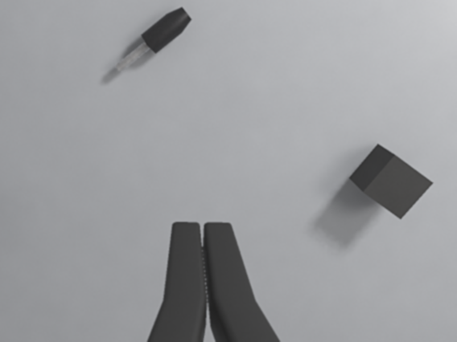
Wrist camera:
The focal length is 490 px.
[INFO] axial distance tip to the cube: 2.8 in
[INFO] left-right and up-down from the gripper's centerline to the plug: 0.5 in to the left, 1.3 in up
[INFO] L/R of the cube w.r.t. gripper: Right
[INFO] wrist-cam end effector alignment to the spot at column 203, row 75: 0.3 in to the right, 0.5 in up
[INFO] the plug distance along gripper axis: 3.9 in
